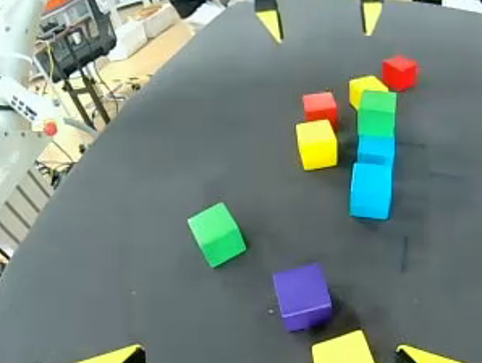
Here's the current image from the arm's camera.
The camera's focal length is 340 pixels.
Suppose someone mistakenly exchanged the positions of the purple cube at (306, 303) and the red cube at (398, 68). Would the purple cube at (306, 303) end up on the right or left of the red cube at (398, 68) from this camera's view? right
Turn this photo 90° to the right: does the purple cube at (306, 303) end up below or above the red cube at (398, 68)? above
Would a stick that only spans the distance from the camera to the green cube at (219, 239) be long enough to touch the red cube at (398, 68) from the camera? no
